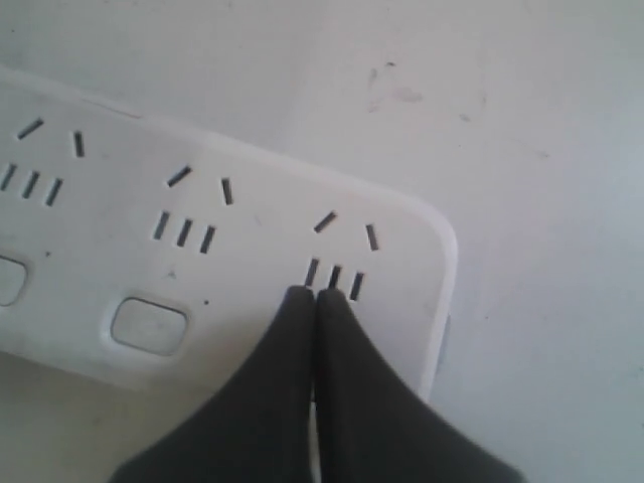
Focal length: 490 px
Relative to the camera, the surface at (425, 89) sits at a depth of 165 mm.
From the camera's viewpoint, the farther of the surface at (234, 389) and the surface at (17, 317) is the surface at (17, 317).
Looking at the surface at (115, 238) and the surface at (468, 185), the camera sits closer to the surface at (115, 238).
In this image, the depth of the surface at (310, 146) is roughly 157 mm.
The camera's distance to the surface at (56, 63) comes out to 161 mm.
